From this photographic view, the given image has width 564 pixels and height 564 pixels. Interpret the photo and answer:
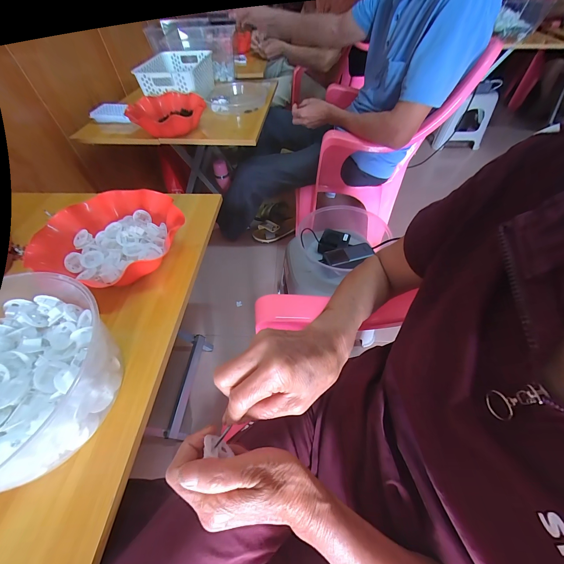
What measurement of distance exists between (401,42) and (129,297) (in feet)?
2.965

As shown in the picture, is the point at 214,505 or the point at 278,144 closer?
the point at 214,505

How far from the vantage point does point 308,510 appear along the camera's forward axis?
189 millimetres

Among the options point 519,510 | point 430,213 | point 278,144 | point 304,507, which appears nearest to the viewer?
point 519,510

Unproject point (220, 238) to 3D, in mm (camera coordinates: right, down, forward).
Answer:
(-294, -208, 1186)

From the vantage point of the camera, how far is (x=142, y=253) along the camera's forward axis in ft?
1.341

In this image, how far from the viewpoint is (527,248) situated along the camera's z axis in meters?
0.167

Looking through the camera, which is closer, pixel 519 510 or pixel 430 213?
pixel 519 510

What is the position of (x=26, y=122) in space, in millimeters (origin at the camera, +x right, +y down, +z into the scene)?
(-779, -487, 758)

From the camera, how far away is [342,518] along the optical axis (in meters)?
0.192

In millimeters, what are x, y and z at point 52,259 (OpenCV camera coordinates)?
(-367, -35, 397)

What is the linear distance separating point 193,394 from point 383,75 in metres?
1.104

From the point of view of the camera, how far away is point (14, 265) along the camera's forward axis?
45.4 centimetres

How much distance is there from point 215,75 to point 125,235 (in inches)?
37.55

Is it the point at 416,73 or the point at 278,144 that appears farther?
the point at 278,144

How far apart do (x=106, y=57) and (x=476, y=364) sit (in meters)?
1.512

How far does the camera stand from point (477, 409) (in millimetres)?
181

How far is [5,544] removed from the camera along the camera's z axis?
22.7cm

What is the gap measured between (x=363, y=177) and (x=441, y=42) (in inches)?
14.29

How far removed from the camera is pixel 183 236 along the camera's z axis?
45.8 cm

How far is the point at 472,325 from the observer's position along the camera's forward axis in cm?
20.0

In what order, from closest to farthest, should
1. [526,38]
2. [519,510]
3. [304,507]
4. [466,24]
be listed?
[519,510]
[304,507]
[466,24]
[526,38]

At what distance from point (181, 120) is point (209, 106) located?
0.692ft
